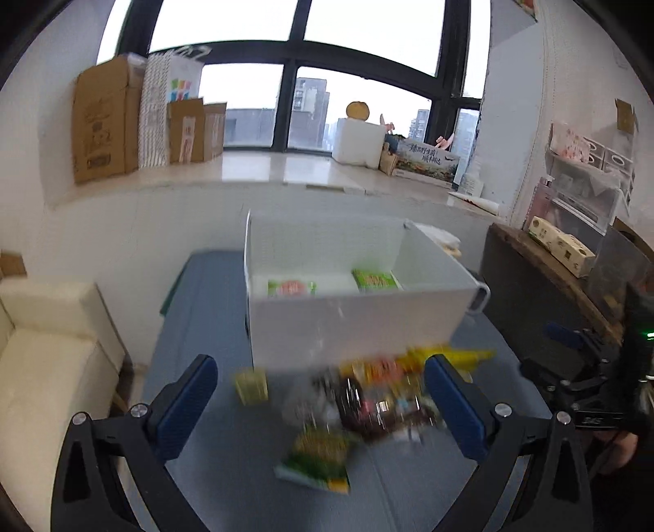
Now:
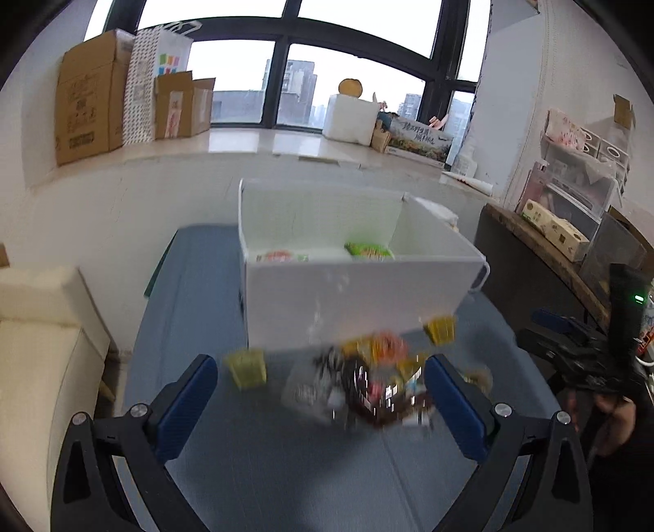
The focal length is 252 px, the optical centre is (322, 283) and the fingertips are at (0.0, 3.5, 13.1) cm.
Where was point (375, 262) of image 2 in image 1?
[377, 291]
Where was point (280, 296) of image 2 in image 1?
[281, 324]
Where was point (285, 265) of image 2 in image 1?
[287, 298]
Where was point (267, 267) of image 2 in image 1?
[271, 299]
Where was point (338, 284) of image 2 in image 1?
[339, 310]
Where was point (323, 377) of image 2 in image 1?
[320, 396]
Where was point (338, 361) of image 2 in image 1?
[333, 382]
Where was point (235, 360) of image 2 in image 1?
[240, 379]
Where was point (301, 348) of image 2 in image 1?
[301, 369]
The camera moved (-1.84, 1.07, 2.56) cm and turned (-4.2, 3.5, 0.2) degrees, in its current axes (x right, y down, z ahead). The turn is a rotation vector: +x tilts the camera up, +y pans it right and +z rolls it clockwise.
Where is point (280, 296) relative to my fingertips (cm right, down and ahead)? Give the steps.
Match in image 1: (281, 324)
Lens distortion: too large to triangulate
Depth ≈ 21.0 cm
Right of the camera = (x − centre x) × depth ÷ focal length = (280 − 322) × 21.0 ÷ 252 = -3.5 cm
Down from the camera = (y − centre y) × depth ÷ focal length = (296 − 283) × 21.0 ÷ 252 = 1.1 cm
From the fingertips = (right, down, depth) − fingertips = (-3.5, 1.1, 21.0) − (0.0, 3.5, 13.1) = (-3.5, -2.4, 7.9) cm
Between the fingers? no
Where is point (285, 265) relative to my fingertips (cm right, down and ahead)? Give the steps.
Match in image 1: (287, 298)
Lens distortion: small
Without the rotation = (287, 298) rotated by (4.2, -3.5, -0.2) degrees = (271, 280)
Parallax in y = 280 − 265 = 15 px
Pixels from centre = 280 − 283 = -3 px
Depth = (focal length × move down − pixels from centre × move ahead) ÷ parallax = (252 × 1.07 − (-3) × 2.56) ÷ 15 = (269.64 − (-7.68)) ÷ 15 = 277.32 ÷ 15 = 18.5 cm
Right of the camera = (x − centre x) × depth ÷ focal length = (285 − 322) × 18.5 ÷ 252 = -2.7 cm
Down from the camera = (y − centre y) × depth ÷ focal length = (265 − 283) × 18.5 ÷ 252 = -1.3 cm
From the fingertips = (right, down, depth) − fingertips = (-2.7, -1.3, 18.5) − (0.0, 3.5, 13.1) = (-2.7, -4.8, 5.4) cm
Between the fingers? no
